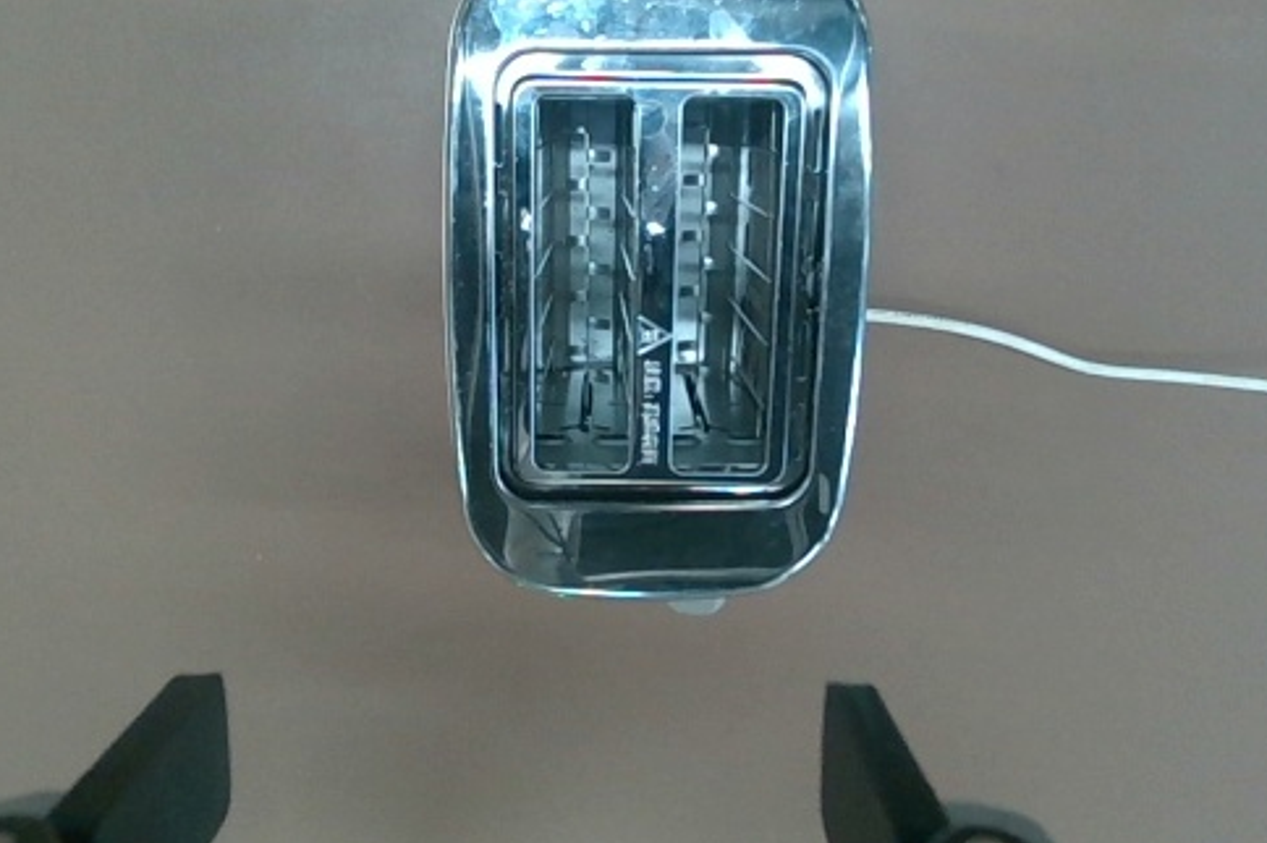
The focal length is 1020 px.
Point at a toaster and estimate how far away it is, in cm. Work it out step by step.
Position in the image: (655, 320)
Edge pixels: (446, 265), (867, 265)
Apparent size = 867 - 446 = 421 px
Real size ≈ 15.3 cm
Distance = focal length × real size / apparent size = 1020 × 15.3 / 421 = 37.1 cm
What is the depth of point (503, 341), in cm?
37.1
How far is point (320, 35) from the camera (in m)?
0.524
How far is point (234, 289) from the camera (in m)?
0.550
